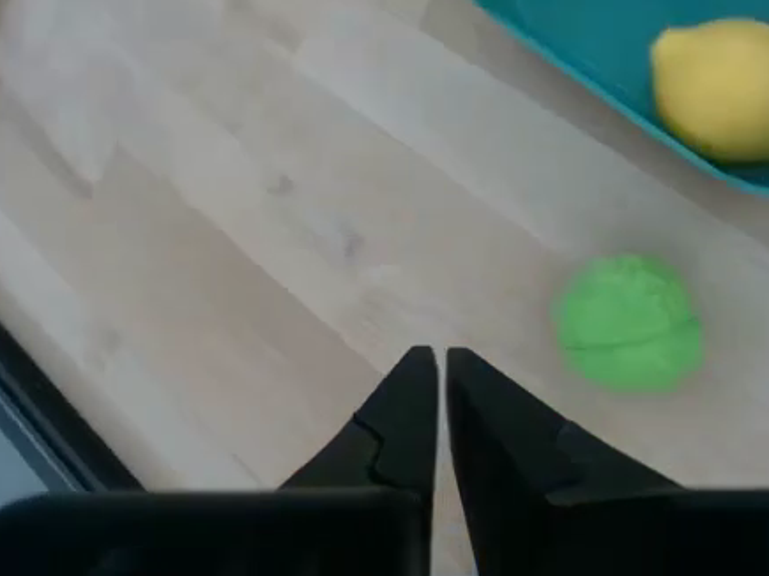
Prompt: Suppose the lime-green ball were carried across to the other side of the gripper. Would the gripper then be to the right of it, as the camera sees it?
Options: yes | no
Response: yes

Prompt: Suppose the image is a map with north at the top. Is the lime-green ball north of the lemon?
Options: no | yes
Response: no

